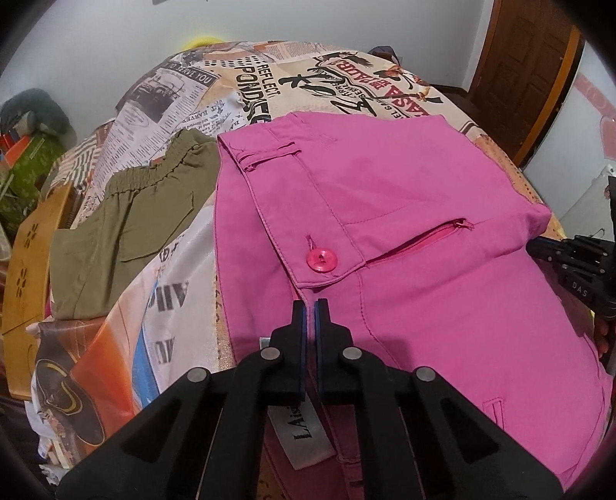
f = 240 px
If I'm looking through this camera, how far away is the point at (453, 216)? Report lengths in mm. 144 mm
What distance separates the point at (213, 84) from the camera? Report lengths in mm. 324 mm
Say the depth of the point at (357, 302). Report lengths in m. 0.117 m
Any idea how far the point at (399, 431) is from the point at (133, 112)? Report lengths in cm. 56.2 cm
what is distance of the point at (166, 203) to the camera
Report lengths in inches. 9.5 in
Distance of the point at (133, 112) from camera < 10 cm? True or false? false
